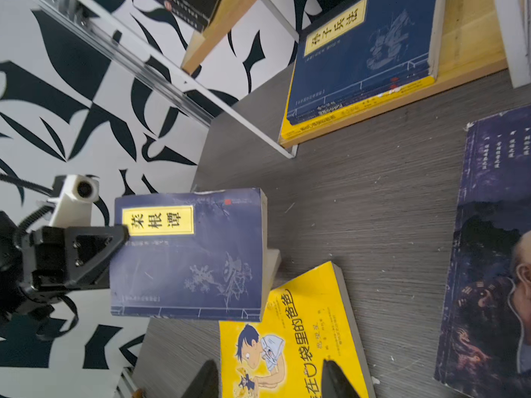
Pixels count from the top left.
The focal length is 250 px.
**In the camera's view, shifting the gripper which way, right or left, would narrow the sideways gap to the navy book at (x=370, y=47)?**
Right

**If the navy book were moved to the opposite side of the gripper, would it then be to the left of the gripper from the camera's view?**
Yes

